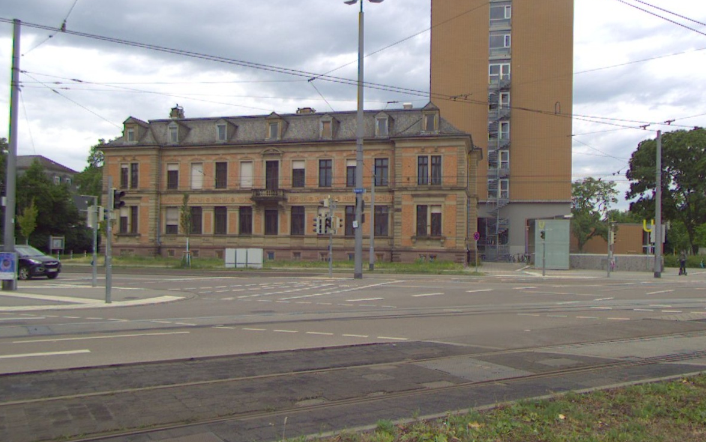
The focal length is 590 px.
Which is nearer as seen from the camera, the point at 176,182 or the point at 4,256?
the point at 4,256

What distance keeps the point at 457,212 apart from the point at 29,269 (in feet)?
110

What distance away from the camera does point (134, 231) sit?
188 ft

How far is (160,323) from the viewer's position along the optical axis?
11235 millimetres

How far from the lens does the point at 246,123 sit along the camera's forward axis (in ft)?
191

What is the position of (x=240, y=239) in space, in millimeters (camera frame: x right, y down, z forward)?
(-10776, 1654, 55932)

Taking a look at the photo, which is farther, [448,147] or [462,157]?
[462,157]

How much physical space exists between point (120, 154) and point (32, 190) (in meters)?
10.5

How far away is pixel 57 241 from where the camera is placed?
205 feet

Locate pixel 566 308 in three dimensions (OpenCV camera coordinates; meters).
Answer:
(5.42, 2.15, 15.07)

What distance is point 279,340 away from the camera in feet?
29.6

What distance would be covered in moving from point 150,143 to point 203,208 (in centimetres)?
812

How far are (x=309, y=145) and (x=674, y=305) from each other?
41318 millimetres

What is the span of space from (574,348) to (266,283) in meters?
16.2

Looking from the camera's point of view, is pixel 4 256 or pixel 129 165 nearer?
pixel 4 256

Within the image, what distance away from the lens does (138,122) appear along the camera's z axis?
59085mm

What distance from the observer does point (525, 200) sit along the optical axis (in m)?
76.6

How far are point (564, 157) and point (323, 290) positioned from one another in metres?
62.9

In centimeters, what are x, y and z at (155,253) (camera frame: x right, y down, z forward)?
(-1792, 286, 5296)

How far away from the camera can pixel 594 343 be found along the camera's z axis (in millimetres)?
9557

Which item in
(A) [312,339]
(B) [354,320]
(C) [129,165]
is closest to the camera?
(A) [312,339]

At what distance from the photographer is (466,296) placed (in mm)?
18244

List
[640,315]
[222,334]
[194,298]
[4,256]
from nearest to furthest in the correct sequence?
[222,334] < [640,315] < [194,298] < [4,256]
